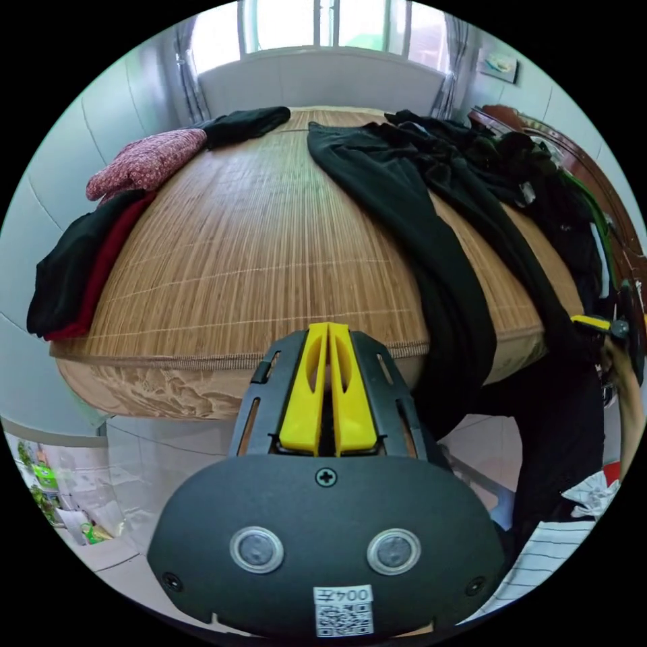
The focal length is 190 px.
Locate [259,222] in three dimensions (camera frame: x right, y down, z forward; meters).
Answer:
(-0.110, -0.174, 0.269)

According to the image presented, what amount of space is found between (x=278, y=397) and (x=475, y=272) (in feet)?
1.118

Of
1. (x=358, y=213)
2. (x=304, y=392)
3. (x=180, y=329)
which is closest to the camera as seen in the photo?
(x=304, y=392)

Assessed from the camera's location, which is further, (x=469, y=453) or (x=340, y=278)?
(x=469, y=453)

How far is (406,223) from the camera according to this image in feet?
0.773

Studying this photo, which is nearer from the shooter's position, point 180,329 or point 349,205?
point 180,329

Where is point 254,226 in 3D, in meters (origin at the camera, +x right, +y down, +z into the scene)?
(-0.116, -0.167, 0.267)

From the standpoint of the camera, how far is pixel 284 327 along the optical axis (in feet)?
0.669

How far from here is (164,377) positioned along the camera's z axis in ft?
0.630

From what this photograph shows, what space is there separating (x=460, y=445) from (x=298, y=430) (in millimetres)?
1070

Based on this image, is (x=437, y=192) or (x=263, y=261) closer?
(x=263, y=261)

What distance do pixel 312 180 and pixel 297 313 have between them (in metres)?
0.313

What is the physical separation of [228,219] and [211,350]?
23.6 centimetres

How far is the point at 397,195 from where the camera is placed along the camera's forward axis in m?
0.263

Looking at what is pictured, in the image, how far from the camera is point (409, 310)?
21.5 centimetres

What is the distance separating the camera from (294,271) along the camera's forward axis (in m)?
0.232

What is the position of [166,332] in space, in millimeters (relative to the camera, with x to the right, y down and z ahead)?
(-211, 3, 196)

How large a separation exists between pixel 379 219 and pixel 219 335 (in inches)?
11.00

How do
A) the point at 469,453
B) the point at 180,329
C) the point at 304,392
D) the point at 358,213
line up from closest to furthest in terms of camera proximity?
the point at 304,392, the point at 180,329, the point at 358,213, the point at 469,453

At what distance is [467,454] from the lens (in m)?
0.677

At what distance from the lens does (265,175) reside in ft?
1.100

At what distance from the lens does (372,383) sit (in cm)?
8.3

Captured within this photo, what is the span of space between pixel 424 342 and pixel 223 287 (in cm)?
25.8
